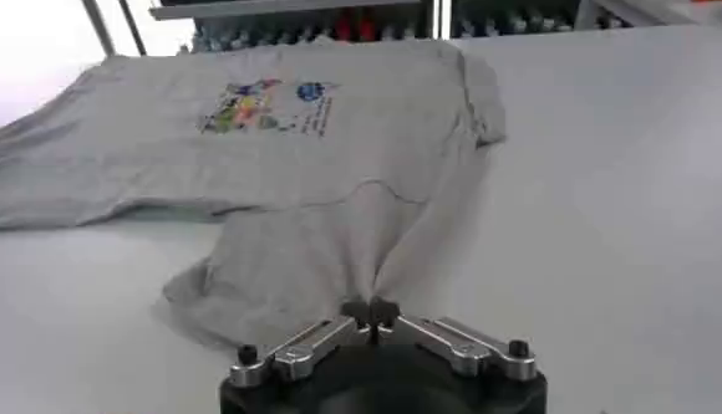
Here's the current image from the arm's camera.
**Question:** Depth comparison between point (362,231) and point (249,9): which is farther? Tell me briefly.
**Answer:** Probably point (249,9).

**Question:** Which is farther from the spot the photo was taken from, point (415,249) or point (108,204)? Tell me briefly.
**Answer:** Probably point (108,204).

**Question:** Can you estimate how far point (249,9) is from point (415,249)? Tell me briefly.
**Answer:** Somewhere around 50.8 inches.

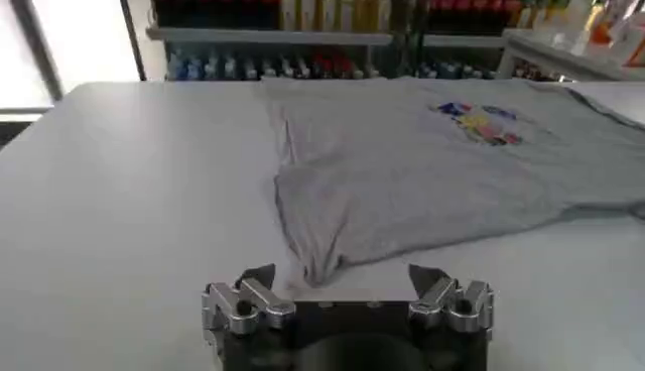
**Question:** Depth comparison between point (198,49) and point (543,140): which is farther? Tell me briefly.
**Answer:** Probably point (198,49).

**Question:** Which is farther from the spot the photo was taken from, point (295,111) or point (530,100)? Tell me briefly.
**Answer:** Probably point (530,100).

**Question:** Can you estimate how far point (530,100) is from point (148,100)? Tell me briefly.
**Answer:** Somewhere around 24.8 inches.

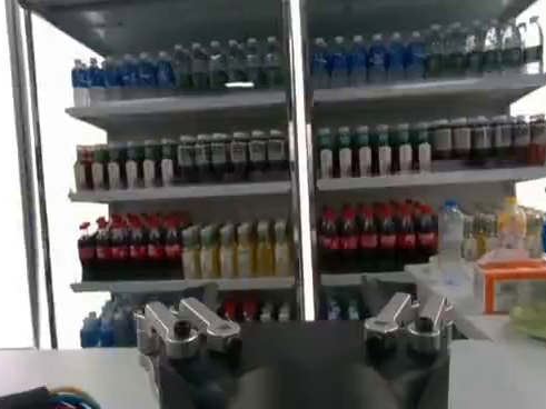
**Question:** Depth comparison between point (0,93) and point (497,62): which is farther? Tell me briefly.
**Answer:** Probably point (0,93).

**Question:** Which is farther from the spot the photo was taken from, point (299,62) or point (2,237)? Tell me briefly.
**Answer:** Probably point (2,237).

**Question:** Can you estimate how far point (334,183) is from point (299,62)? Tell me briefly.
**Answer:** Somewhere around 17.2 inches.

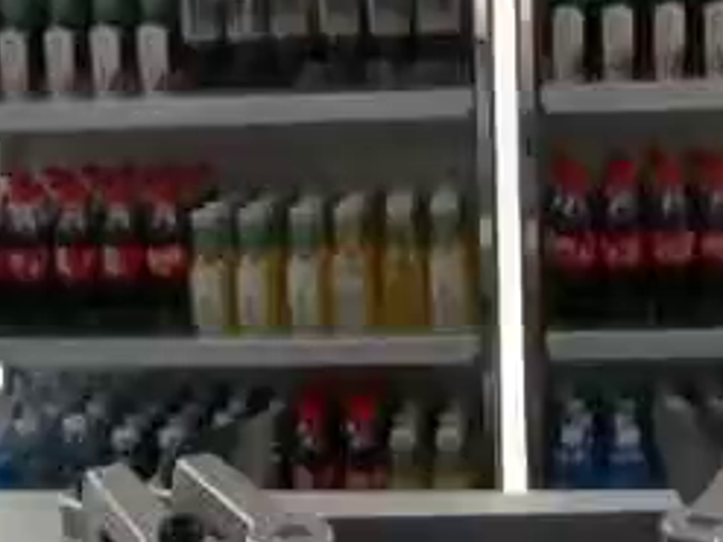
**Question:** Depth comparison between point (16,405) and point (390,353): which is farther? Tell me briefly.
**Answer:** Probably point (16,405).

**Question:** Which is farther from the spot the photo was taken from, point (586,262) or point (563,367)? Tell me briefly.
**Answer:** Probably point (563,367).

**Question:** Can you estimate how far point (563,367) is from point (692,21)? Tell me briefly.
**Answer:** Somewhere around 23.2 inches.

